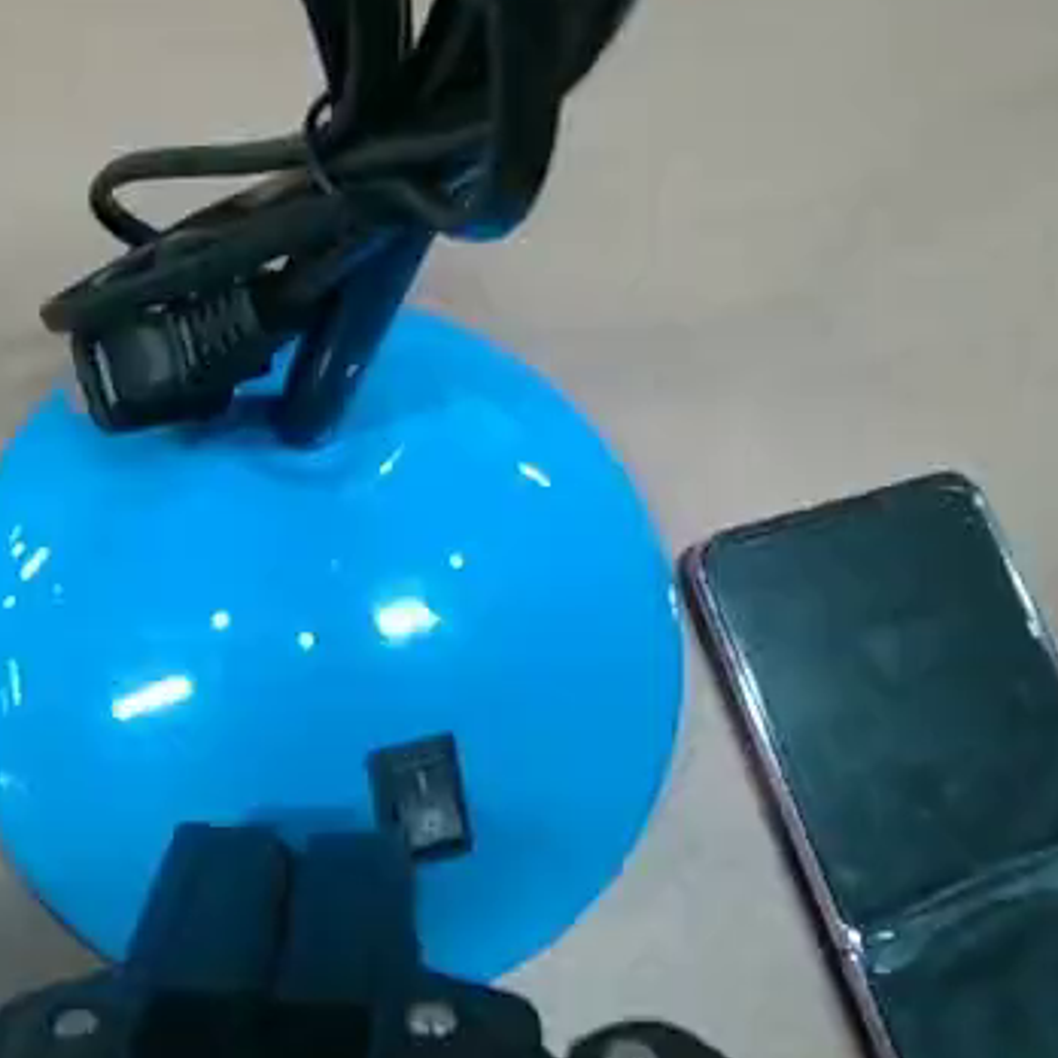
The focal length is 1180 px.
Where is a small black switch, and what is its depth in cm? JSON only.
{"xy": [418, 795], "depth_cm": 18.7}
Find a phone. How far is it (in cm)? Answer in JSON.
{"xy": [998, 849], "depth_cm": 23.3}
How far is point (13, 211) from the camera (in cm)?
24.4
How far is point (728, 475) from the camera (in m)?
0.26
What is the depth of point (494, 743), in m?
0.22
